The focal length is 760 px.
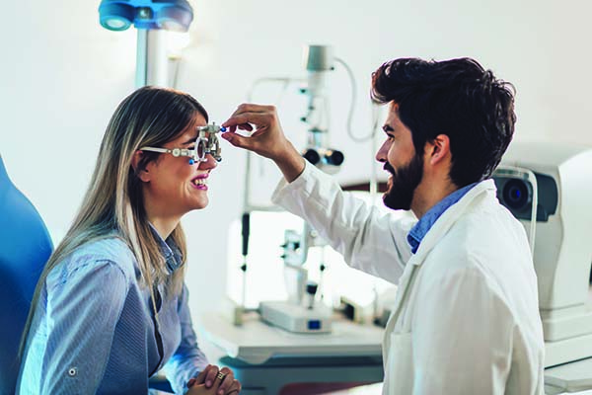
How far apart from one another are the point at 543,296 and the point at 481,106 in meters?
0.74

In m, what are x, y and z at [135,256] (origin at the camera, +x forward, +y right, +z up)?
(1.56, -0.33, -0.12)

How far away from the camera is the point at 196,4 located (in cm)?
303

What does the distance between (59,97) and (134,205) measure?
135 cm

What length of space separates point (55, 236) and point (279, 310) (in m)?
0.95

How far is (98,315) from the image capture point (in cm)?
140

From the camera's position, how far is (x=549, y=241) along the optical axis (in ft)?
6.61

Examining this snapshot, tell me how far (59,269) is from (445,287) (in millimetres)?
733

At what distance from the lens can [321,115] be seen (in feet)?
8.41

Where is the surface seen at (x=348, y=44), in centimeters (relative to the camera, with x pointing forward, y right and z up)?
(326, 22, 65)

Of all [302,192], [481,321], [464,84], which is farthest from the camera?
[302,192]

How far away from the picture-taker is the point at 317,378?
8.02 ft

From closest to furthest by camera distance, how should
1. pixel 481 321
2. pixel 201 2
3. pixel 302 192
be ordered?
pixel 481 321 → pixel 302 192 → pixel 201 2

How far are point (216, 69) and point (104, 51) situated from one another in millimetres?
450

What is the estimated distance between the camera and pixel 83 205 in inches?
64.1

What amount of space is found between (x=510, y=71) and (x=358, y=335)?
1.67 meters

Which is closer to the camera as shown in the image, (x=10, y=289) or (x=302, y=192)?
(x=10, y=289)

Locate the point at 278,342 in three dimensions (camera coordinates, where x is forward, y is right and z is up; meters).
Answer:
(2.37, -0.05, -0.45)

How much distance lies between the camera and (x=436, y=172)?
5.10 feet

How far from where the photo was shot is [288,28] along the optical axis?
3168mm

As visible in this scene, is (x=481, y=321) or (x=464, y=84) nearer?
(x=481, y=321)

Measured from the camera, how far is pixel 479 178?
5.08 ft
